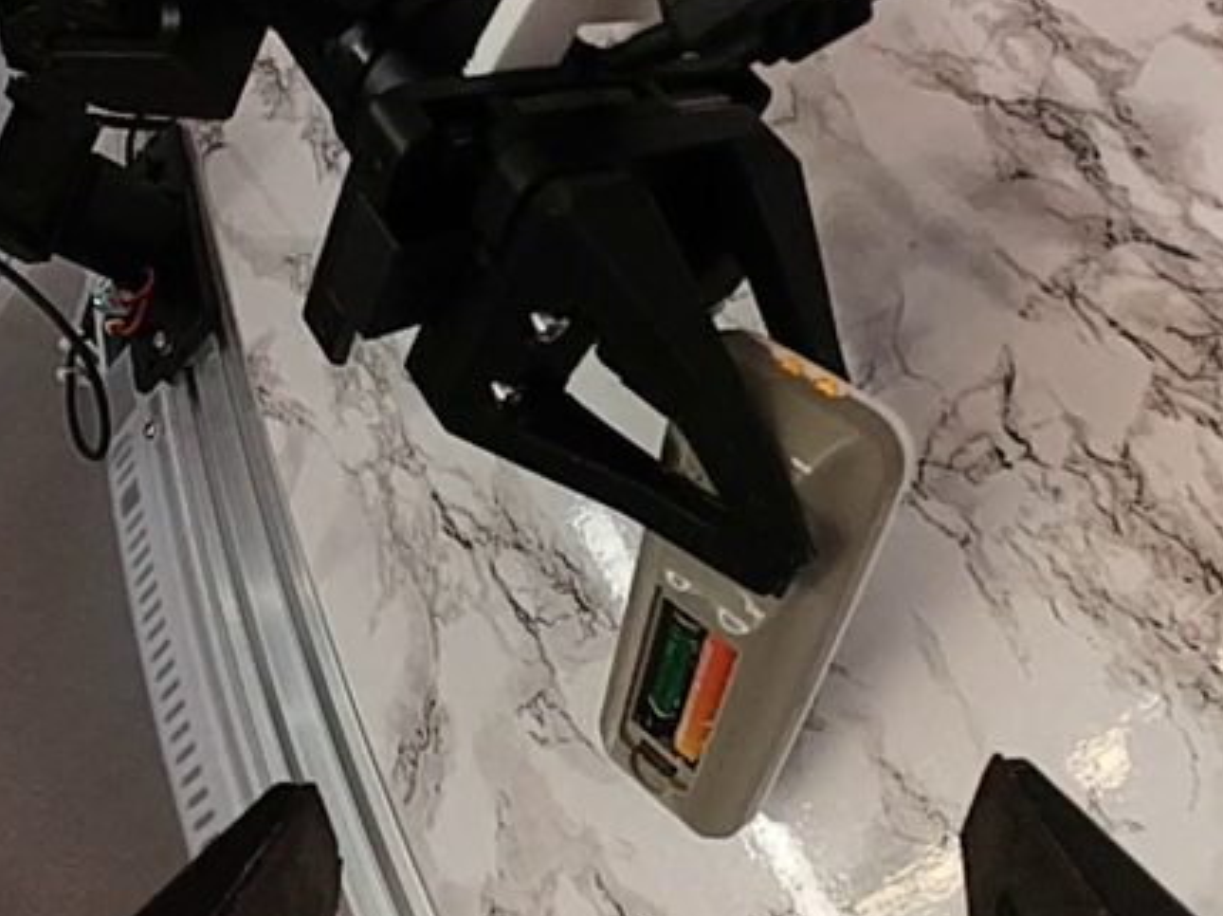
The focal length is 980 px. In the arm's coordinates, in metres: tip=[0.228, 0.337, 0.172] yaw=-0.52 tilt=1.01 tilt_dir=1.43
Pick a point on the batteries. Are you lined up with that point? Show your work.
Batteries: pixel (686, 681)
Going straight down, the gripper lands at: (977, 777)
Error right in the image ≈ -0.050 m
Error up in the image ≈ 0.027 m
Image right, in the arm's axes = (cos(yaw), sin(yaw)) = (cos(-0.52), sin(-0.52)) = (0.868, -0.497)
Image up, in the arm's axes = (-sin(yaw), cos(yaw)) = (0.497, 0.868)
Move = error right × image right + error up × image up = -0.050 × (0.868, -0.497) + 0.027 × (0.497, 0.868) = (-0.030, 0.048) m
New position = tip + move = (0.228, 0.337) + (-0.030, 0.048) = (0.198, 0.385) m
Length of the move = √((-0.030)² + 0.048²) = 0.057 m
Lined up (within 0.02 m)? 0.057 ≥ 0.02, so no
